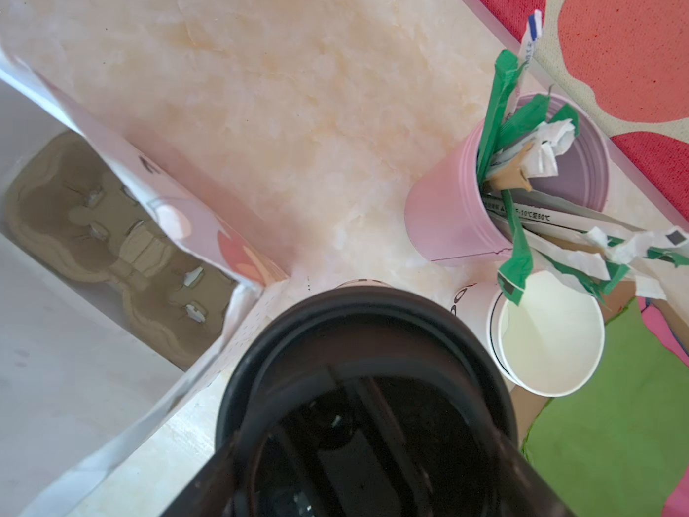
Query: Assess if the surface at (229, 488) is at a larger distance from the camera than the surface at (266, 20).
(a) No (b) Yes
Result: (a)
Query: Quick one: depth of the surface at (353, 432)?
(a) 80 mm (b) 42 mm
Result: (a)
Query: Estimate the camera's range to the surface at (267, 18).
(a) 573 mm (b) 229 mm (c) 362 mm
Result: (c)
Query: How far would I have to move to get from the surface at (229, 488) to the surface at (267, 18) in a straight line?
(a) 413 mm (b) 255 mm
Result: (a)
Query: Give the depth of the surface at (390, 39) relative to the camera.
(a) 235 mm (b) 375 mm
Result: (b)
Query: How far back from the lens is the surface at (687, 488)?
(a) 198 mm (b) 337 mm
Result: (b)
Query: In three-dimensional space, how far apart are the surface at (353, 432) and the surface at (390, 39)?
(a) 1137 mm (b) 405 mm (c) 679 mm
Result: (b)
